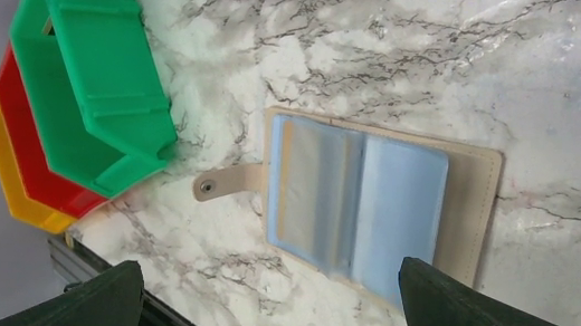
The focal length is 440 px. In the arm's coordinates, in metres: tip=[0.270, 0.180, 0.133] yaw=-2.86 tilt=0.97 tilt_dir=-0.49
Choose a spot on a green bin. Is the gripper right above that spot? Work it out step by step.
Green bin: at (99, 104)
Spot straight below the gripper: (425, 210)
Error right in the image: about -0.252 m
Error up in the image: about 0.051 m
Image right, in the arm's axes = (cos(yaw), sin(yaw)) = (cos(-2.86), sin(-2.86)) = (-0.961, -0.278)
Image up, in the arm's axes = (-sin(yaw), cos(yaw)) = (0.278, -0.961)
Move = error right * image right + error up * image up = -0.252 * (-0.961, -0.278) + 0.051 * (0.278, -0.961) = (0.256, 0.021) m
Target = tip + move = (0.270, 0.180) + (0.256, 0.021) = (0.526, 0.201) m
Length of the move = sqrt(0.256^2 + 0.021^2) = 0.257 m
Lined up (within 0.02 m)? 0.257 >= 0.02, so no
